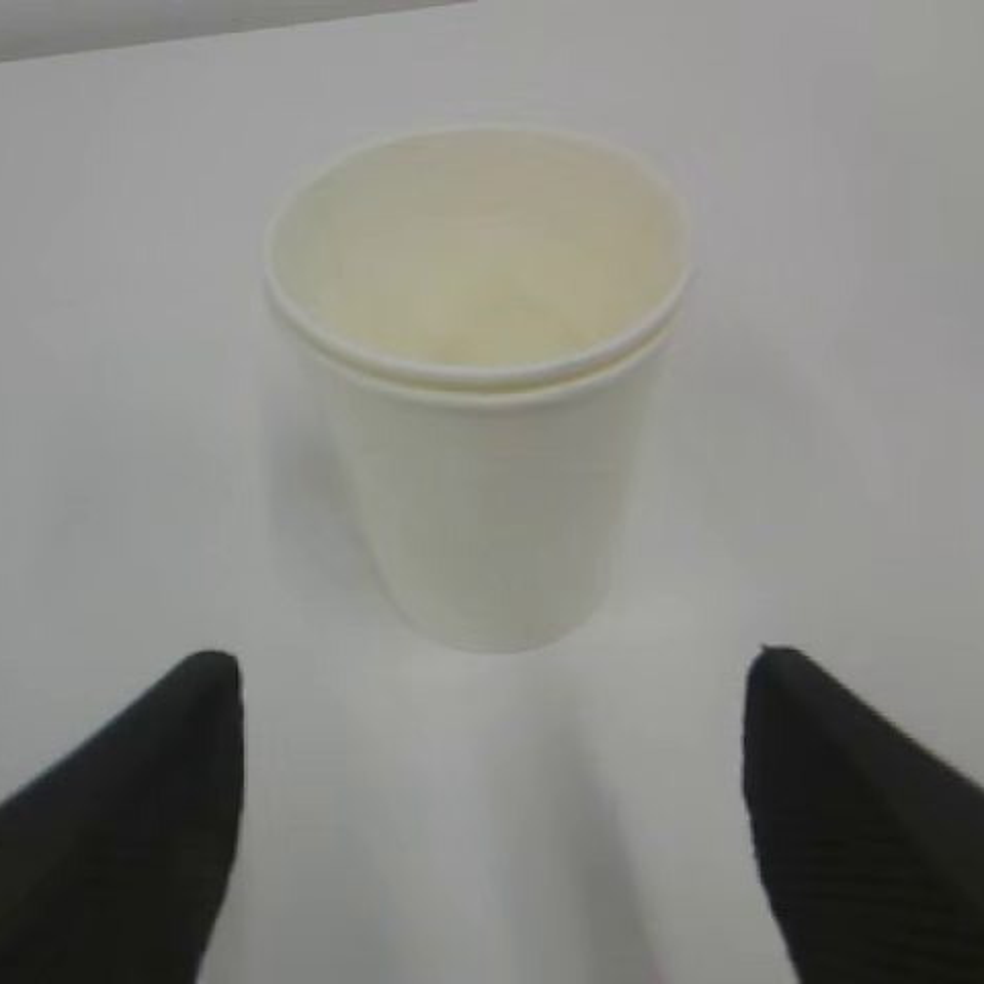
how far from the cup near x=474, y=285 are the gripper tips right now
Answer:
About 10.7cm.
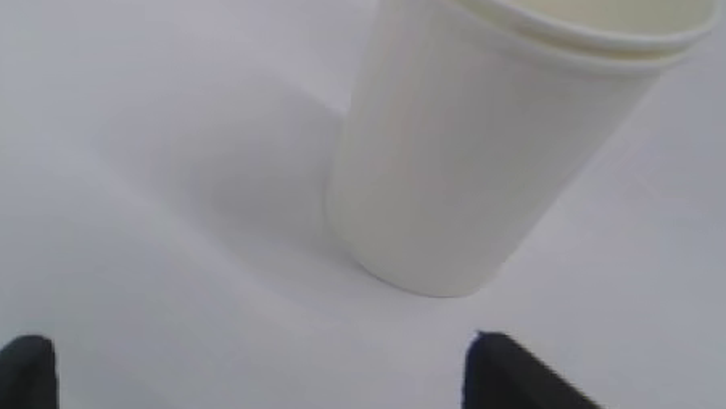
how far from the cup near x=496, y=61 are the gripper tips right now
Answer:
About 7.8cm.
